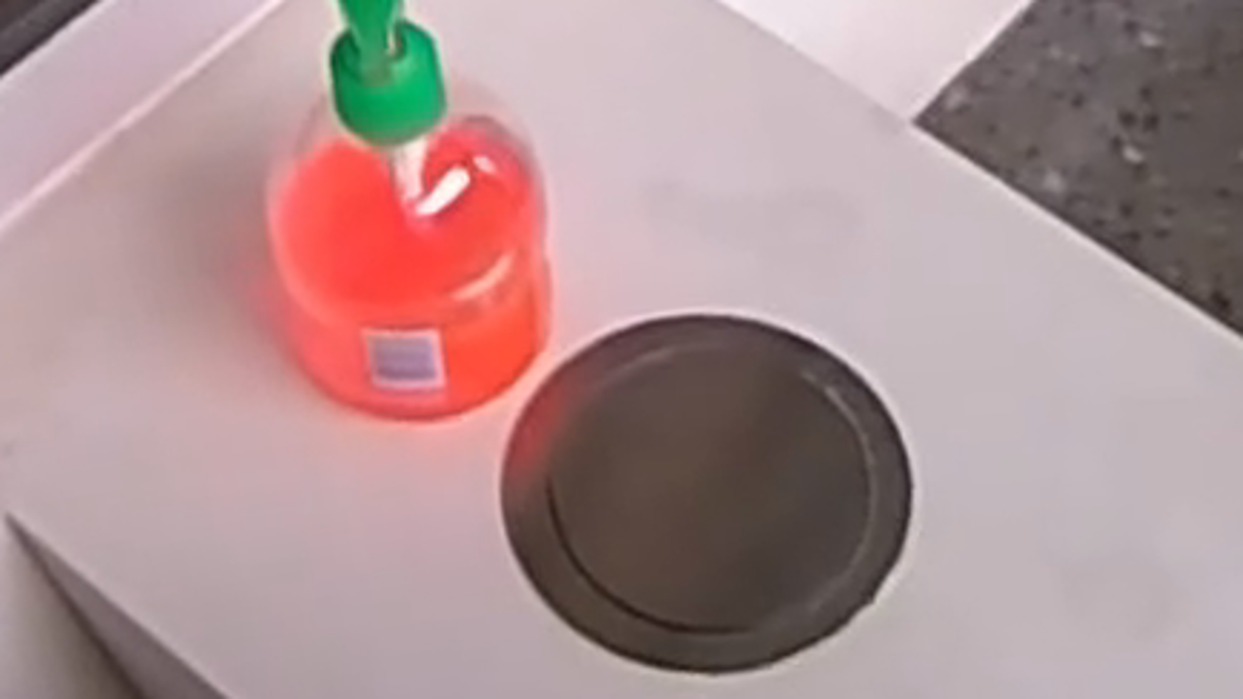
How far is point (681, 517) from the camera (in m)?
0.671
